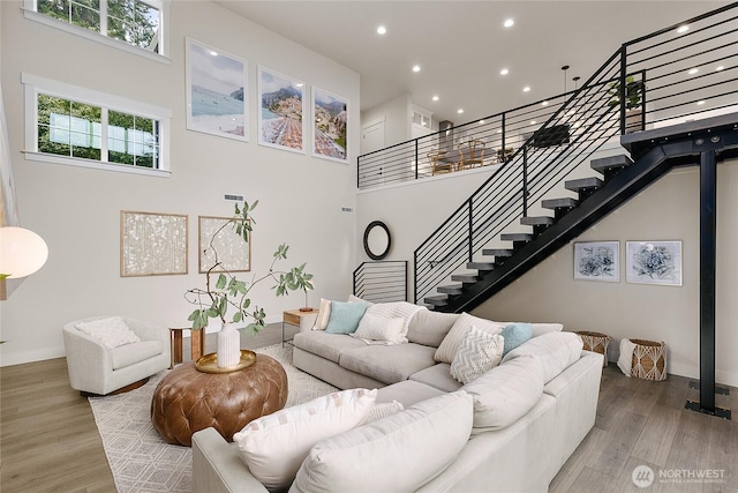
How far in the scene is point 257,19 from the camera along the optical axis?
644 cm

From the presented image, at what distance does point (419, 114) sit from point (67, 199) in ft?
27.4

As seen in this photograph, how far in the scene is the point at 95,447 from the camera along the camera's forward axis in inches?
101

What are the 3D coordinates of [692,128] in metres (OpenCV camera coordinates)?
(2.91, -1.06, 3.03)

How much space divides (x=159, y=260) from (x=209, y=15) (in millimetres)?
4398

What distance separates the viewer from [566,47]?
22.8ft

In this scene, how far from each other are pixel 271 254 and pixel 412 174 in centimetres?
456

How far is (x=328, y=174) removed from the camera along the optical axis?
7746mm

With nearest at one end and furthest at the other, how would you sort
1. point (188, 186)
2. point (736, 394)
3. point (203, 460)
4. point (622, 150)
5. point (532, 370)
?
point (203, 460) < point (532, 370) < point (736, 394) < point (622, 150) < point (188, 186)

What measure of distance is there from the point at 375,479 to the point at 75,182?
581 cm

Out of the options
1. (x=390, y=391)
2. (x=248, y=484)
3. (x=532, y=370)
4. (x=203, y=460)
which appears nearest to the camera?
(x=248, y=484)

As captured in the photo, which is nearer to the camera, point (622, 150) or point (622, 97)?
point (622, 97)

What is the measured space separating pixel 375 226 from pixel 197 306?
12.9 feet

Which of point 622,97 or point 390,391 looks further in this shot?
point 622,97

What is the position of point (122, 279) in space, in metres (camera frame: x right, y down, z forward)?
(-3.73, 0.51, 5.11)

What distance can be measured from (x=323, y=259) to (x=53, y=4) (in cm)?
582

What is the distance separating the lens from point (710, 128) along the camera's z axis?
2.99m

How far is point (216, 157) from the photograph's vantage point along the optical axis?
6.07 metres

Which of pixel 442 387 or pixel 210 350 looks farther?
pixel 210 350

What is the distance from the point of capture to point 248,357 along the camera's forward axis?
299 centimetres

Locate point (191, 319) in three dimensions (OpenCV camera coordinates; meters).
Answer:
(-1.26, 0.52, 2.40)

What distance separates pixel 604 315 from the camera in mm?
4594

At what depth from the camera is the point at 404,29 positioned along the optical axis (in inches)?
259
